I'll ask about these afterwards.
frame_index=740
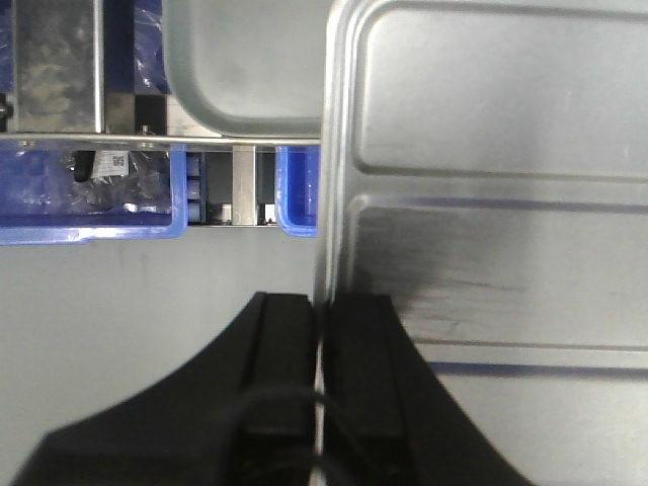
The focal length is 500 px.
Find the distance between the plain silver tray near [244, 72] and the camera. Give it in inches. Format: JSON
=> {"result_in": 8.9}
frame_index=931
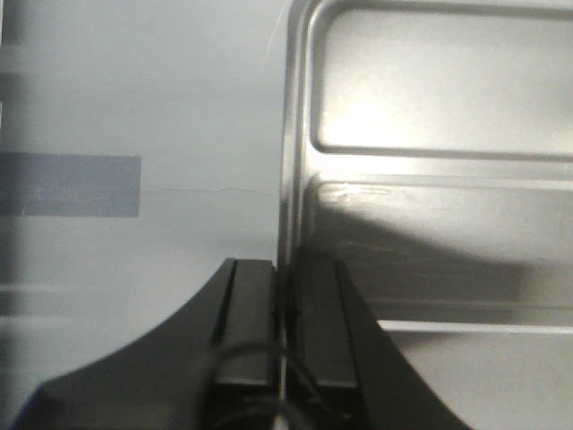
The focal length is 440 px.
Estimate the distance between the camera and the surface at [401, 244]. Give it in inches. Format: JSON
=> {"result_in": 5.1}
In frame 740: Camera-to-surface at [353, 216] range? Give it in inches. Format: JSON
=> {"result_in": 4.8}
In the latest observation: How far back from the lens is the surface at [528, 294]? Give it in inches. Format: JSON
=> {"result_in": 5.3}
